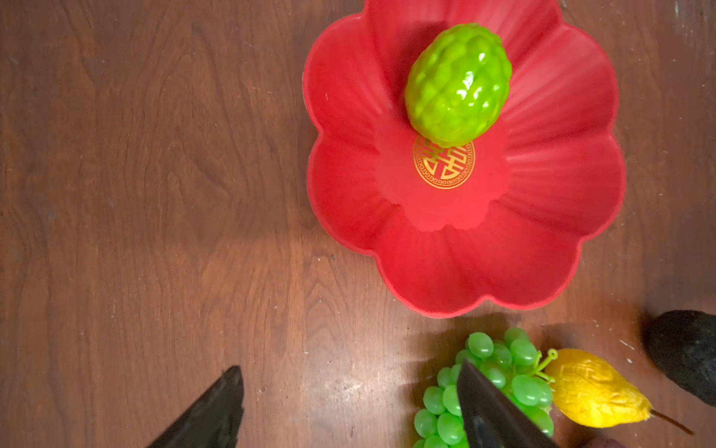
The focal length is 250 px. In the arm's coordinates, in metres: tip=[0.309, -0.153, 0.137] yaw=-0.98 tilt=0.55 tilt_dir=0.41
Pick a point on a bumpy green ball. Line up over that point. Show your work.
Bumpy green ball: at (457, 83)
Spot straight below the gripper: (334, 304)
Gap right in the image ≈ 0.080 m
Gap up in the image ≈ 0.148 m
Image right, in the arm's axes = (cos(yaw), sin(yaw)) = (cos(-0.98), sin(-0.98)) = (0.557, -0.830)
Image up, in the arm's axes = (-sin(yaw), cos(yaw)) = (0.830, 0.557)
Move = gap right × image right + gap up × image up = 0.080 × (0.557, -0.830) + 0.148 × (0.830, 0.557) = (0.167, 0.016) m
Goal = tip + move = (0.309, -0.153) + (0.167, 0.016) = (0.476, -0.137) m
Distance to move = √(0.167² + 0.016²) = 0.168 m
Lined up before the move (within 0.02 m)? 0.168 ≥ 0.02, so no
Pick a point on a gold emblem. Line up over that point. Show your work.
Gold emblem: at (444, 164)
Spot straight below the gripper: (334, 304)
Gap right in the image ≈ 0.099 m
Gap up in the image ≈ 0.115 m
Image right, in the arm's axes = (cos(yaw), sin(yaw)) = (cos(-0.98), sin(-0.98)) = (0.557, -0.830)
Image up, in the arm's axes = (-sin(yaw), cos(yaw)) = (0.830, 0.557)
Move = gap right × image right + gap up × image up = 0.099 × (0.557, -0.830) + 0.115 × (0.830, 0.557) = (0.151, -0.018) m
Goal = tip + move = (0.309, -0.153) + (0.151, -0.018) = (0.460, -0.171) m
Distance to move = √(0.151² + (-0.018)²) = 0.152 m
Lined up before the move (within 0.02 m)? 0.152 ≥ 0.02, so no
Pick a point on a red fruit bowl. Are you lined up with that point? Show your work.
Red fruit bowl: at (426, 271)
Spot straight below the gripper: (334, 304)
Gap right in the image ≈ 0.070 m
Gap up in the image ≈ 0.028 m
Image right, in the arm's axes = (cos(yaw), sin(yaw)) = (cos(-0.98), sin(-0.98)) = (0.557, -0.830)
Image up, in the arm's axes = (-sin(yaw), cos(yaw)) = (0.830, 0.557)
Move = gap right × image right + gap up × image up = 0.070 × (0.557, -0.830) + 0.028 × (0.830, 0.557) = (0.062, -0.043) m
Goal = tip + move = (0.309, -0.153) + (0.062, -0.043) = (0.371, -0.196) m
Distance to move = √(0.062² + (-0.043)²) = 0.075 m
Lined up (within 0.02 m)? 0.075 ≥ 0.02, so no
